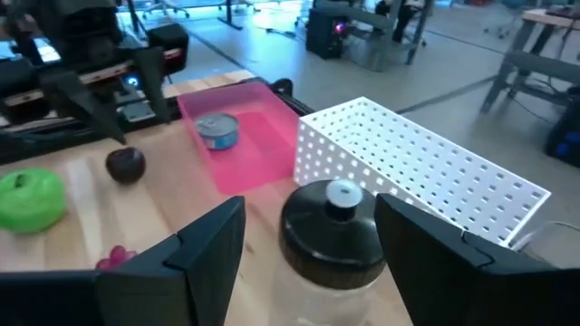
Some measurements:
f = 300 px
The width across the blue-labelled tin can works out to 2.7 inches.
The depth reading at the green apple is 14.1 inches.
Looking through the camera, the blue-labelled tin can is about 22.2 inches away.
